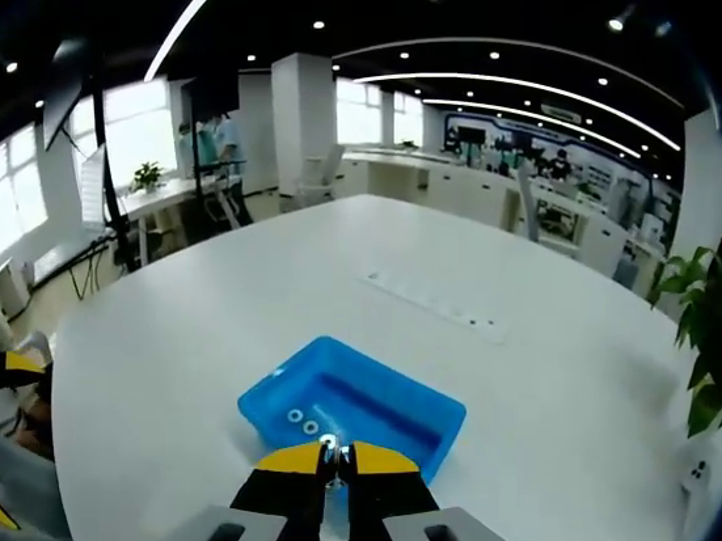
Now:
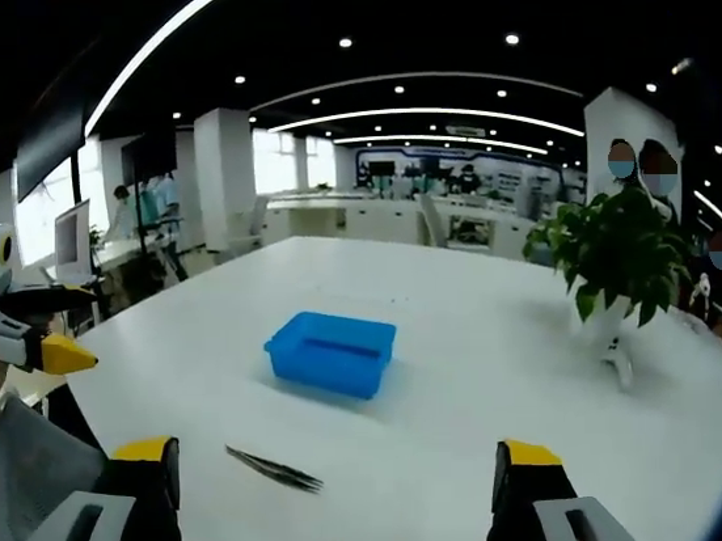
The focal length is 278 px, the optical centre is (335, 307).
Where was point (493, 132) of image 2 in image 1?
[589, 121]
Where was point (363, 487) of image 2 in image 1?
out of view
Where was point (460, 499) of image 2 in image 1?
out of view
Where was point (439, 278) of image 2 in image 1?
[534, 292]
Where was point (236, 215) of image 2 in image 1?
[313, 161]
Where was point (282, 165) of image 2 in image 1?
[367, 117]
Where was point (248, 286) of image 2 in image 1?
[286, 256]
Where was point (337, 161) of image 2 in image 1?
[425, 121]
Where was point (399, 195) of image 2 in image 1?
[486, 167]
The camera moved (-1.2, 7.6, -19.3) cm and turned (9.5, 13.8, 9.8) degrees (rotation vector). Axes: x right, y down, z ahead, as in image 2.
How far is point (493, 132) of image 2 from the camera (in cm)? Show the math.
In image 1: (589, 121)
Lens distortion: too large to triangulate
Estimated depth ≈ 390.9 cm
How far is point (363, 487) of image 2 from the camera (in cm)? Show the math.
In image 1: out of view, so can't triangulate
Estimated depth ≈ 23.6 cm
